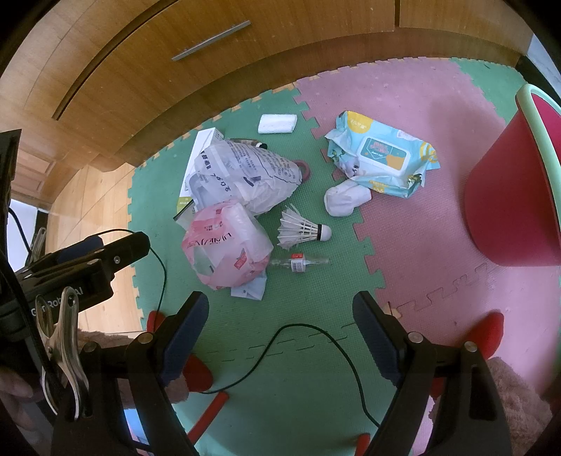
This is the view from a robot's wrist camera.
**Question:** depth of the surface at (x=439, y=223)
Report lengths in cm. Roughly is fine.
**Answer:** 31 centimeters

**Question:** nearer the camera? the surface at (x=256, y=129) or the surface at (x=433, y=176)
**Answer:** The surface at (x=433, y=176)

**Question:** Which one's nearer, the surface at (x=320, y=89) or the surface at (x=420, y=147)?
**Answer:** The surface at (x=420, y=147)

